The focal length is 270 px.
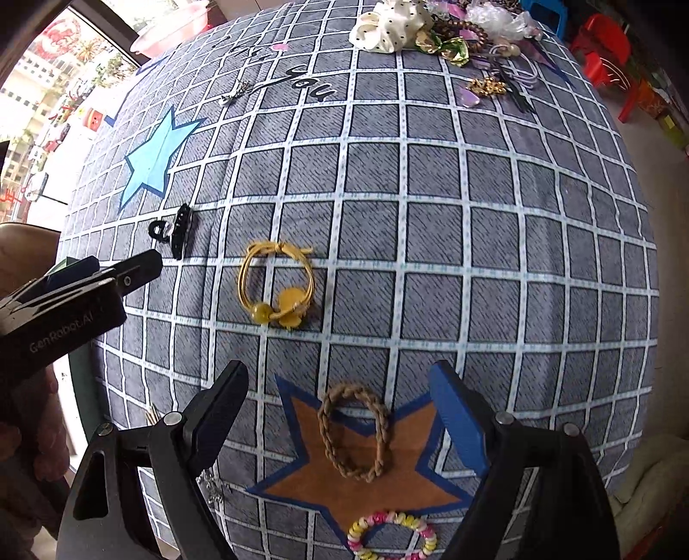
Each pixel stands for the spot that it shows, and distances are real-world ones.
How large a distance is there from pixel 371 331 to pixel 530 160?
0.550 feet

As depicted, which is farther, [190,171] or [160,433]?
[190,171]

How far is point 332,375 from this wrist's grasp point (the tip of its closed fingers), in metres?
0.03

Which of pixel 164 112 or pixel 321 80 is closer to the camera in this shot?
pixel 321 80

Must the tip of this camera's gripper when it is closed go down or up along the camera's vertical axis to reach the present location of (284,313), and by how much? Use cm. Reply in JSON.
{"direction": "up", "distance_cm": 2.5}

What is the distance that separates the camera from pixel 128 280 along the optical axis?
0.11 metres

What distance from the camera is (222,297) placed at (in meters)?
0.17

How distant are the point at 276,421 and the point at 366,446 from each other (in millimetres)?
59

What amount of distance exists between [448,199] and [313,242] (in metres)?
0.09

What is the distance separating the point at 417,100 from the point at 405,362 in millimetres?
187

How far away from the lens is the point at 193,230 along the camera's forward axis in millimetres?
178

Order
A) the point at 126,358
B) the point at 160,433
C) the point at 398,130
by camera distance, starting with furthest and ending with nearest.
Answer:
the point at 126,358, the point at 398,130, the point at 160,433

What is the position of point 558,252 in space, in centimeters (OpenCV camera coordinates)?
(14.7, -2.7, 12.9)

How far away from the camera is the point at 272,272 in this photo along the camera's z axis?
0.16m

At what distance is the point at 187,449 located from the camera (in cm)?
6.1

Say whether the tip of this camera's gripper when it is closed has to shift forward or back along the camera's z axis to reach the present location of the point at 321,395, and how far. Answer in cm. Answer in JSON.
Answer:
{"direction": "forward", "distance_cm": 2.2}

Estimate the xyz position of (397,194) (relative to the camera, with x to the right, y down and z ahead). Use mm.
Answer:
(37, -61, 153)

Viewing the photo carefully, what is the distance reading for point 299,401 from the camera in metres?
0.15

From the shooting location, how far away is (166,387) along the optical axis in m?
0.17

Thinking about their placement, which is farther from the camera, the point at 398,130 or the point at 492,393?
the point at 398,130

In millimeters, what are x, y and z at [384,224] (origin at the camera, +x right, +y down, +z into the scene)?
(28, -42, 153)

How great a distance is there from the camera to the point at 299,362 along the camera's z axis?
0.507 feet

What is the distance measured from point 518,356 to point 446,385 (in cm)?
8.0

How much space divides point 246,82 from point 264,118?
0.07 m

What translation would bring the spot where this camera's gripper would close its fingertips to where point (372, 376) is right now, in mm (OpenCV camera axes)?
(19, 11, 17)

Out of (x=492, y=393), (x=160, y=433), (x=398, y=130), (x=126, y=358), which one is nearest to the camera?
(x=160, y=433)

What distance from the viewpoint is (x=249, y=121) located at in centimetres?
17.8
